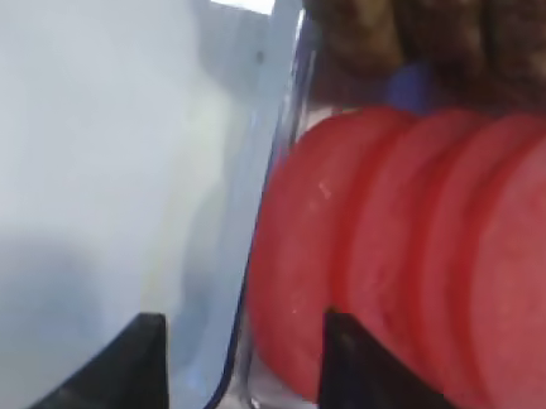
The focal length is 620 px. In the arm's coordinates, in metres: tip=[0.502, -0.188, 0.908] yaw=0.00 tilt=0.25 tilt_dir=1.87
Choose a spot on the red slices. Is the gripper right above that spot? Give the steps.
Red slices: at (444, 266)
Going straight down, the gripper lands at: (249, 325)
Error right in the picture ≈ 0.048 m
Error up in the picture ≈ 0.012 m
Picture right, in the arm's axes = (cos(yaw), sin(yaw)) = (cos(0.00), sin(0.00)) = (1.000, 0.000)
Picture up, in the arm's axes = (-sin(yaw), cos(yaw)) = (0.000, 1.000)
Move = error right × picture right + error up × picture up = 0.048 × (1.000, 0.000) + 0.012 × (0.000, 1.000) = (0.048, 0.012) m
Goal = tip + move = (0.502, -0.188) + (0.048, 0.012) = (0.550, -0.176) m
Distance to move = √(0.048² + 0.012²) = 0.049 m
Lined up (within 0.02 m)? 0.049 ≥ 0.02, so no
